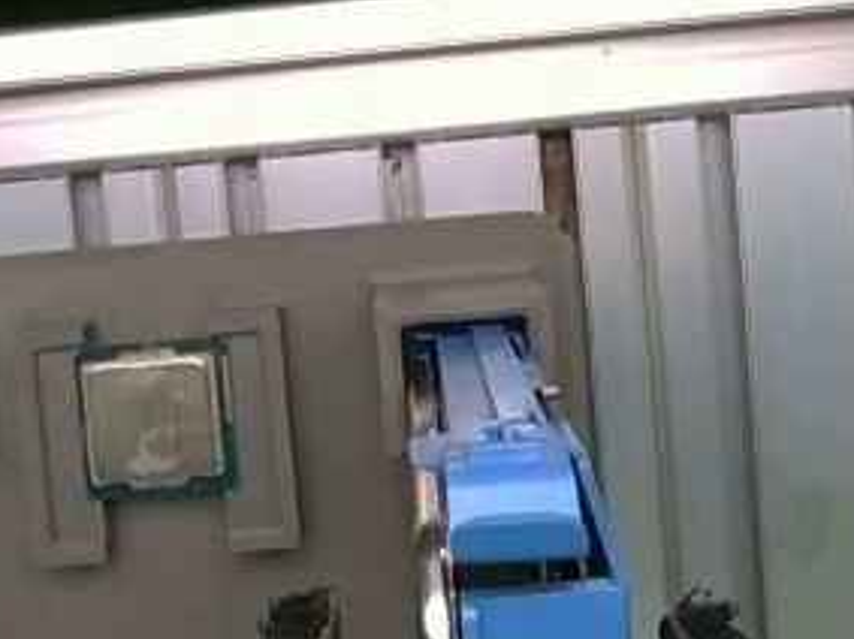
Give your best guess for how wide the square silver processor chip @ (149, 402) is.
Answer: 0.034 meters
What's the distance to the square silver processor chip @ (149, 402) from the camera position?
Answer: 0.283 meters
